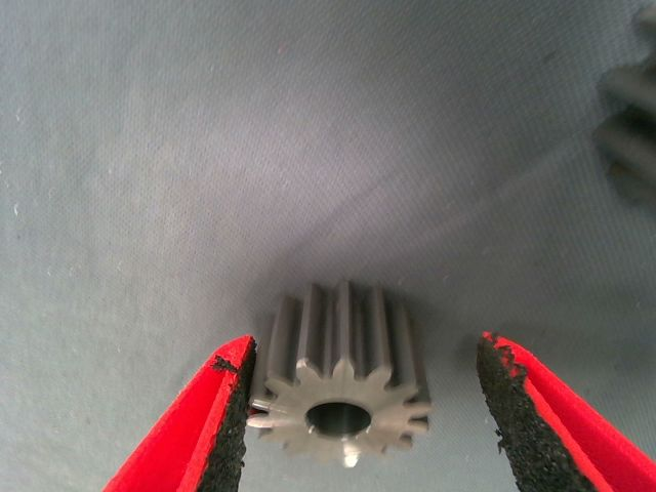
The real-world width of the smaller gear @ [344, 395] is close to 37 millimetres.
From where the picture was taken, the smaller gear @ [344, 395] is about 78 millimetres away.
